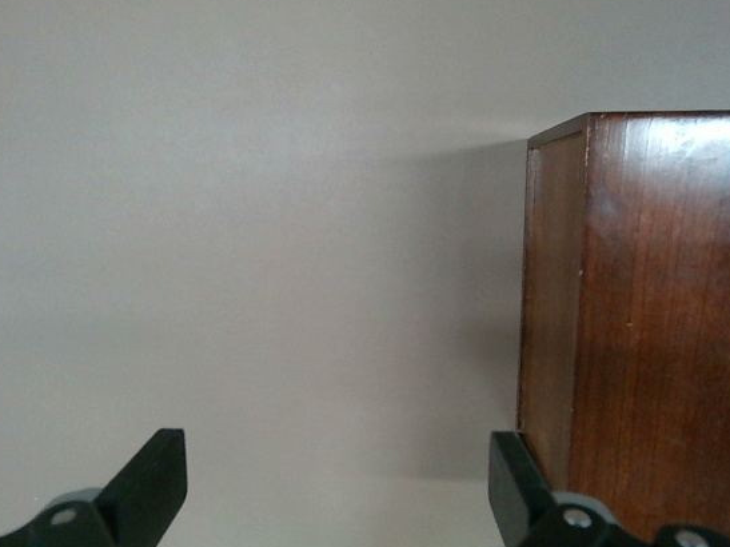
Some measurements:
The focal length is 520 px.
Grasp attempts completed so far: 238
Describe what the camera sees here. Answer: A glossy reddish-brown wooden piece, like a cabinet or box, stands on the right against a plain pale background. Two black gripper fingers reach in from the bottom corners. The rest of the view is empty apart from a soft shadow beside the wood.
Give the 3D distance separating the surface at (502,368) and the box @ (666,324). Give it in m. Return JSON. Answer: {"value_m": 0.254}
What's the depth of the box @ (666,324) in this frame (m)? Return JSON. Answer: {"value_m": 0.371}
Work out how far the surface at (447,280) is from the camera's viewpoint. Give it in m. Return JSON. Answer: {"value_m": 0.597}
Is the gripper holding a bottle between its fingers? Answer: No, there is nothing between the gripper's fingers except the view of the plain surface behind.
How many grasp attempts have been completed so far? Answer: 238 grasp attempts
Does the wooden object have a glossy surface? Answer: Yes, light is reflecting off its polished surface.
